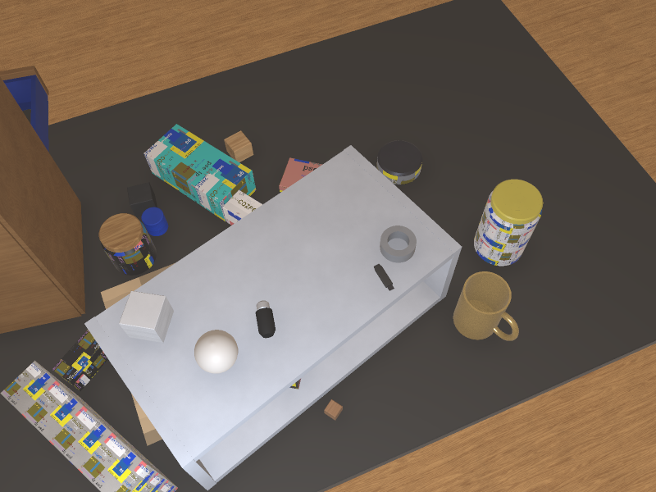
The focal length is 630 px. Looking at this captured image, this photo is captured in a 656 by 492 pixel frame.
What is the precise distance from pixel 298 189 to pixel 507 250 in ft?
1.194

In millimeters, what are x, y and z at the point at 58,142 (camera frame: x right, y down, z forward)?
(-541, -208, 1264)

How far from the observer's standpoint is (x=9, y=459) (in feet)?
3.126

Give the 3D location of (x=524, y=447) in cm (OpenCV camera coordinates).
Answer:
(53.9, 55.2, 172.6)

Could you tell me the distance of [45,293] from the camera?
38.68 inches

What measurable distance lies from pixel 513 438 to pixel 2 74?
151.2 cm

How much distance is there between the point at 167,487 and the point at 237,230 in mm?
381

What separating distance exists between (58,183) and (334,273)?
0.521 metres

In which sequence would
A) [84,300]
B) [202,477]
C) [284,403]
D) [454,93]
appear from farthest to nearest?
[454,93] → [84,300] → [284,403] → [202,477]

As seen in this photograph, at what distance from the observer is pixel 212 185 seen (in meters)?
1.125

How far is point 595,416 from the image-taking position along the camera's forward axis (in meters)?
1.763

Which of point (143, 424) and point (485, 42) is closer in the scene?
point (143, 424)

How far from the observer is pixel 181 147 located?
1.171 meters

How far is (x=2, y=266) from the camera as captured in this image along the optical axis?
896 millimetres

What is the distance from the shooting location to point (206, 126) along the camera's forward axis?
127.7 centimetres

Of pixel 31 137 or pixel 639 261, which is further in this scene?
pixel 639 261

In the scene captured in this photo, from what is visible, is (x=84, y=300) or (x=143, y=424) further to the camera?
(x=84, y=300)

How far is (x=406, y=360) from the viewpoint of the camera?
101.9 centimetres

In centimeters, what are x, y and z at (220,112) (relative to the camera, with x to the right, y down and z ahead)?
(-22.0, -27.4, 129.5)

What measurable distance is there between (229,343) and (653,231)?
797mm

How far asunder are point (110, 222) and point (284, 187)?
0.312 metres

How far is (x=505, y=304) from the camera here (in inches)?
38.60

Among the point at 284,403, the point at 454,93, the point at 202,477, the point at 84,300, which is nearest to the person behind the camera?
the point at 202,477
